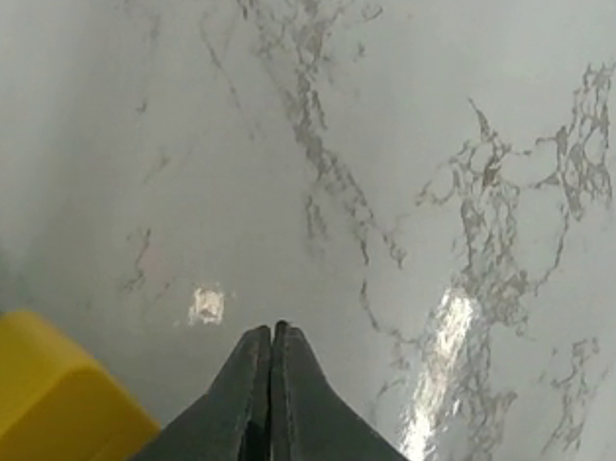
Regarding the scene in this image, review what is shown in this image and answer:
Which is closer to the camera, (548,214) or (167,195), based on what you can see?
(167,195)

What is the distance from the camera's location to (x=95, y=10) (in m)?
0.195

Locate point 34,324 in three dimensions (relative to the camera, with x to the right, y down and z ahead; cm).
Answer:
(-5.6, 1.9, 15.4)

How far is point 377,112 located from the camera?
9.07 inches

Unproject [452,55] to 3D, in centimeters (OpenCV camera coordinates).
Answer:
(4.4, -5.3, 23.7)

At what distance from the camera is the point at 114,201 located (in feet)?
0.671

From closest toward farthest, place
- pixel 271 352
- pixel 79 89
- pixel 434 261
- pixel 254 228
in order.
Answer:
pixel 271 352
pixel 79 89
pixel 254 228
pixel 434 261

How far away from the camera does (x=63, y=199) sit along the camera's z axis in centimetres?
19.9

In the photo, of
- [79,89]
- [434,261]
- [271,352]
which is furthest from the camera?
[434,261]

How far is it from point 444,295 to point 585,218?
59mm

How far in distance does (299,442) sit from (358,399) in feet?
0.517

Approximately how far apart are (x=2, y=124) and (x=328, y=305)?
0.106 meters

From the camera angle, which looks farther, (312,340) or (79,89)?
(312,340)

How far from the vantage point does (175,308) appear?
216 millimetres

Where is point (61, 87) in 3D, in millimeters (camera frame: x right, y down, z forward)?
(-63, -37, 195)

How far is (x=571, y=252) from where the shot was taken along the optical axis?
0.267m

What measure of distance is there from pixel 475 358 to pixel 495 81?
0.091 m

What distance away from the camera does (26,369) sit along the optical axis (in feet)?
0.442

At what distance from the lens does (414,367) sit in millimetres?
250

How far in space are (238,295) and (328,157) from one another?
0.048 meters

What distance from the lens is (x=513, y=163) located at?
9.92 inches

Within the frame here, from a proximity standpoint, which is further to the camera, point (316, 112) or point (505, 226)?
point (505, 226)

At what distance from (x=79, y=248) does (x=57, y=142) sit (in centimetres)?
2.8
